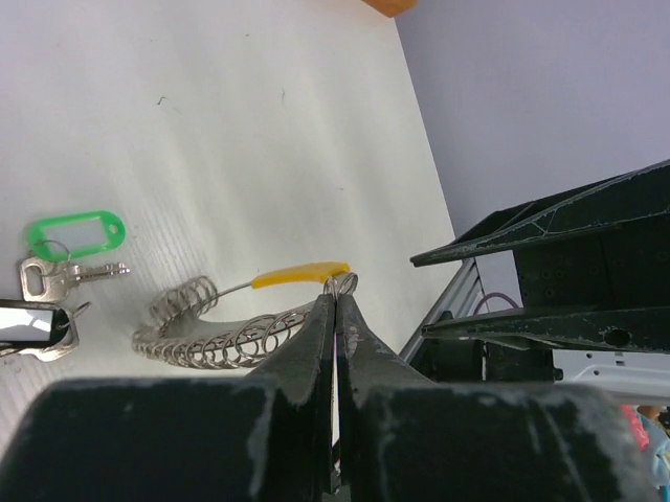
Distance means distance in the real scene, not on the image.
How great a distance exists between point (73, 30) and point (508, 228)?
0.852 feet

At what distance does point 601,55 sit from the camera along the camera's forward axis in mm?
585

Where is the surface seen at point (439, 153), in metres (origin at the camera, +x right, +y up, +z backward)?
(0.178, 0.177, -0.745)

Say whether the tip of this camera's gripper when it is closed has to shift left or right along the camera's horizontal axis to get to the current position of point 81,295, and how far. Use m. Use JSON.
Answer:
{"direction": "left", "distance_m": 0.133}

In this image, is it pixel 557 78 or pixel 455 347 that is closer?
pixel 455 347

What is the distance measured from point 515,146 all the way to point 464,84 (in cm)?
13.6

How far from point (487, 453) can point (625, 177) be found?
0.605 ft

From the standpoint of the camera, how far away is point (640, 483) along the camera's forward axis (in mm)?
29

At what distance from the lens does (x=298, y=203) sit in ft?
1.23

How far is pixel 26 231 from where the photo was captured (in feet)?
0.64

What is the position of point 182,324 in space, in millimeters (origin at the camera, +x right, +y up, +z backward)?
(-96, -45, -247)

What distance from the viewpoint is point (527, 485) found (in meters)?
0.03

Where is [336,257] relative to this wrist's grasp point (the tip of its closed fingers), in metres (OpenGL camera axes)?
(-0.002, 0.012, -0.261)

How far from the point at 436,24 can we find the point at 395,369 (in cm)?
72.6

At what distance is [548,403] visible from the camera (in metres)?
0.03

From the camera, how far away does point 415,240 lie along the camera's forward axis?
0.58 m

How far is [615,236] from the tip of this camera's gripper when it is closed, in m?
0.14

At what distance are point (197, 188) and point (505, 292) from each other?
0.67 metres

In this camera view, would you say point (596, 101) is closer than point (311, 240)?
No

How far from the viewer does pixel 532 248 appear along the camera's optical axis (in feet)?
0.73

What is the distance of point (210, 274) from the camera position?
28.1 cm

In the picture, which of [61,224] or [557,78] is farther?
[557,78]

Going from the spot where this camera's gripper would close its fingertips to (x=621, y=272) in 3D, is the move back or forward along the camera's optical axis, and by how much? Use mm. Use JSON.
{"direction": "forward", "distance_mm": 39}

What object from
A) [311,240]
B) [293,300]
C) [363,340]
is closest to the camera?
[363,340]

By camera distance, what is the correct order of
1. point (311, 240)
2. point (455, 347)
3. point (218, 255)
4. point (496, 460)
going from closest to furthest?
point (496, 460), point (218, 255), point (311, 240), point (455, 347)

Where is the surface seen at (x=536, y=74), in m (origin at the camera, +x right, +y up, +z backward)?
(0.304, 0.274, -0.631)

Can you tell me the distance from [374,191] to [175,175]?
10.80 inches
